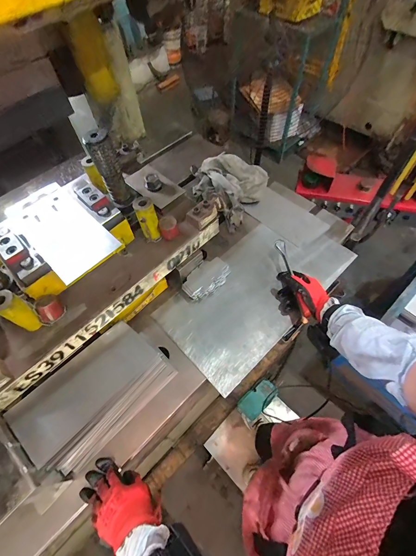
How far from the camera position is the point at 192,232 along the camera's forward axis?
2.091ft

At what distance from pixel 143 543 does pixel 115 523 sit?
0.066 m

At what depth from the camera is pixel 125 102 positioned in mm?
948

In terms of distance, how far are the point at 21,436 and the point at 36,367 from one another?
111mm

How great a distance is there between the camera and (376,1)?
75.23 inches

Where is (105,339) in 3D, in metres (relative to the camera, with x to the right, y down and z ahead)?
(-0.220, 0.133, 0.591)

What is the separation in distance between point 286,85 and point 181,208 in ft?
6.712

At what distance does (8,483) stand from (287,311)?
590mm

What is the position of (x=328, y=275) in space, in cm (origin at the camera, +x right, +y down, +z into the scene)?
(32.2, -0.6, 73.4)

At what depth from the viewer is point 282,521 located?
423mm

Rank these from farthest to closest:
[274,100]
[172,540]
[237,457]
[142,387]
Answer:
1. [274,100]
2. [237,457]
3. [142,387]
4. [172,540]

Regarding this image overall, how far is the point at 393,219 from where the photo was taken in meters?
1.273

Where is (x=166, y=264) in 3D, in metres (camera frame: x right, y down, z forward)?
(-0.094, -0.030, 0.614)

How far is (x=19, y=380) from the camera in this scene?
0.497m

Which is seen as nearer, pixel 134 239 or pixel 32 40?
pixel 32 40

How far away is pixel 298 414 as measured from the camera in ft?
4.441

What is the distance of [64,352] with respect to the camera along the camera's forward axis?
21.24 inches

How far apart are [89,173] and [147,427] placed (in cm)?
59.3

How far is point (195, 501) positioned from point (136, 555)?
3.823ft

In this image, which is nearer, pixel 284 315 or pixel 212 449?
pixel 284 315

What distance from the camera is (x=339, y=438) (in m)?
0.497

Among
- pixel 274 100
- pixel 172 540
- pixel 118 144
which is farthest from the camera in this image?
pixel 274 100

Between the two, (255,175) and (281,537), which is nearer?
(281,537)
